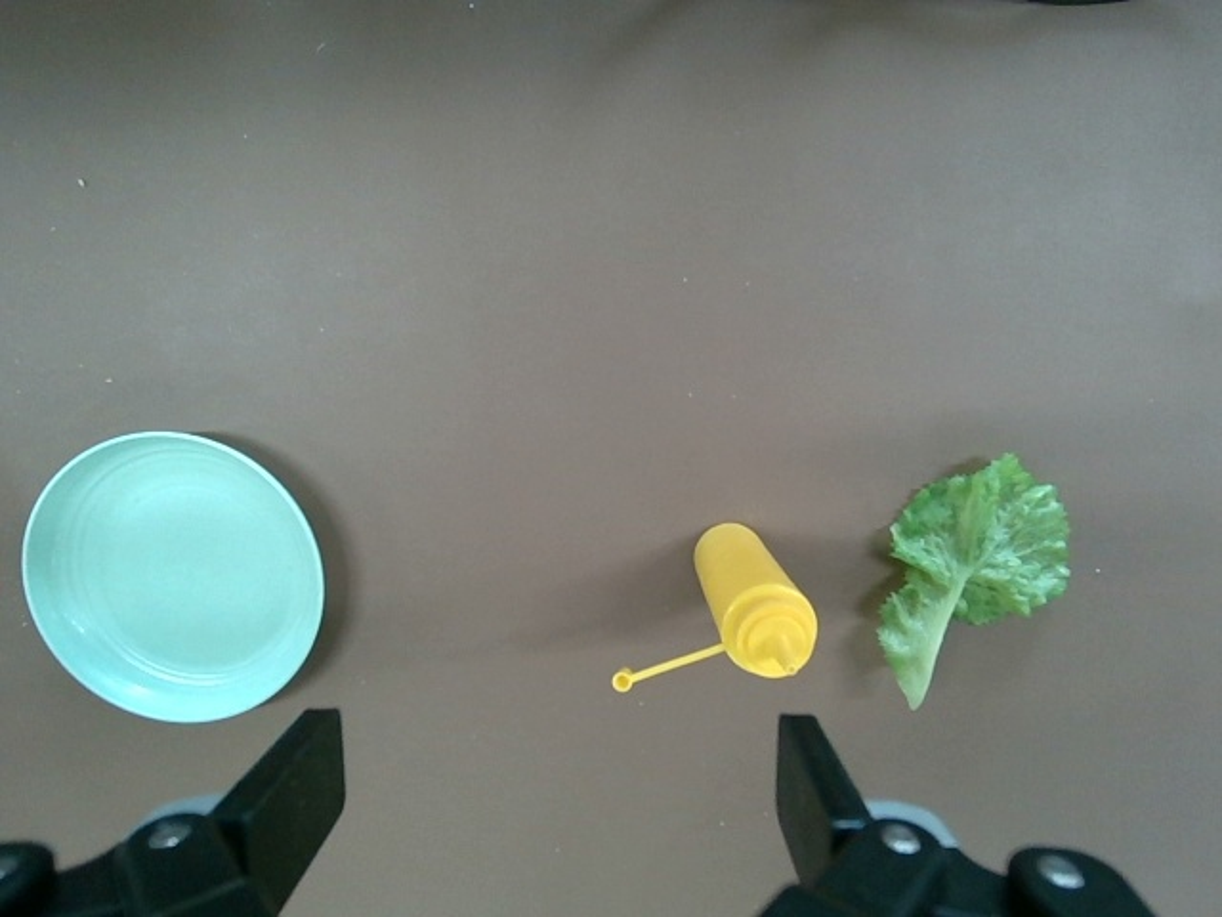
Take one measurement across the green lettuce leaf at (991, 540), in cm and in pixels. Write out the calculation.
Physical size ≈ 14.9 cm
Edges: (879, 629), (1054, 491)
Apparent size = √((1054 - 879)² + (629 - 491)²) = 223 px
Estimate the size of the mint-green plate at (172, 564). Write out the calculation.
Physical size ≈ 19.7 cm
Edges: (23, 576), (321, 576)
Apparent size = 321 - 23 = 298 px
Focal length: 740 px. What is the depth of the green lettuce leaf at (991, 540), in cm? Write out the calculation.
Depth = focal length · physical size / apparent size = 740 · 14.9 / 223 = 49.4 cm
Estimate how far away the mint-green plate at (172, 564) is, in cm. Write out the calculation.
Depth = focal length · physical size / apparent size = 740 · 19.7 / 298 = 48.9 cm
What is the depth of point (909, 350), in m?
0.49
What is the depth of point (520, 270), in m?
0.48
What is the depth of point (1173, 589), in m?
0.51
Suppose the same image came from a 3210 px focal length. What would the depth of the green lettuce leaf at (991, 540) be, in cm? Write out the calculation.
Depth = focal length · physical size / apparent size = 3210 · 14.9 / 223 = 214.5 cm
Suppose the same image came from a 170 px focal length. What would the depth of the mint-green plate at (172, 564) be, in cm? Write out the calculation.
Depth = focal length · physical size / apparent size = 170 · 19.7 / 298 = 11.2 cm
